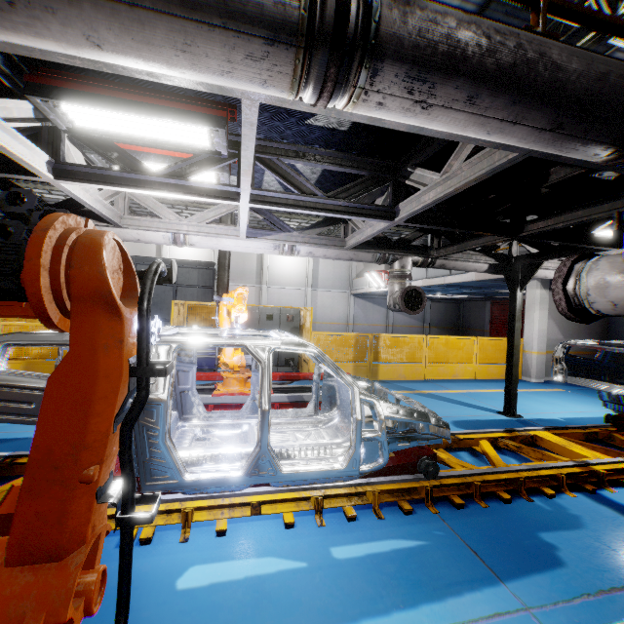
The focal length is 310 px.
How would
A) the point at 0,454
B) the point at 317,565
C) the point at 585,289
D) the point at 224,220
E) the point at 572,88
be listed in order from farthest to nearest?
the point at 224,220 → the point at 0,454 → the point at 317,565 → the point at 585,289 → the point at 572,88

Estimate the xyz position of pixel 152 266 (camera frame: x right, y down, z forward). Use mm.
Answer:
(-637, -181, 1246)

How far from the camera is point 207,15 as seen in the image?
4.09 feet

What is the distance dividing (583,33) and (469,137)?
9.53 metres

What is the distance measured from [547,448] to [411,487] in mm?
3240

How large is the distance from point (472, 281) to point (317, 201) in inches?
482

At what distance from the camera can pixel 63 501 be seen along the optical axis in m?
1.03

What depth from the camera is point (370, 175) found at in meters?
4.09

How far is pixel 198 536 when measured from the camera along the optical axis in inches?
115

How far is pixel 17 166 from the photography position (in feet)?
10.6

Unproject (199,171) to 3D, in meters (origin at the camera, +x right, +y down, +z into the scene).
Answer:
(-1.30, -1.63, 3.61)

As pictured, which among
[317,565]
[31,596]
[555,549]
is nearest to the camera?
[31,596]

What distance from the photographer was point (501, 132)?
5.83 ft

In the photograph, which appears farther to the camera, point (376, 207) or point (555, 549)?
point (376, 207)

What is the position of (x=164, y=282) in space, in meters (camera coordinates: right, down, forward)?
(-0.68, -0.14, 1.44)

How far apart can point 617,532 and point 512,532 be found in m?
1.15

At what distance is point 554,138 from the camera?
6.00 feet

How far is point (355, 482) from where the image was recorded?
3494mm

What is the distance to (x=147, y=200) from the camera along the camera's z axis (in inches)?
210

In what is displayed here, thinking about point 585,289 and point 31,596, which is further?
point 585,289

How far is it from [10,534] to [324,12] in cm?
236

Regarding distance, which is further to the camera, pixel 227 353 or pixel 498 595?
pixel 227 353

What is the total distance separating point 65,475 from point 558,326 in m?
14.5
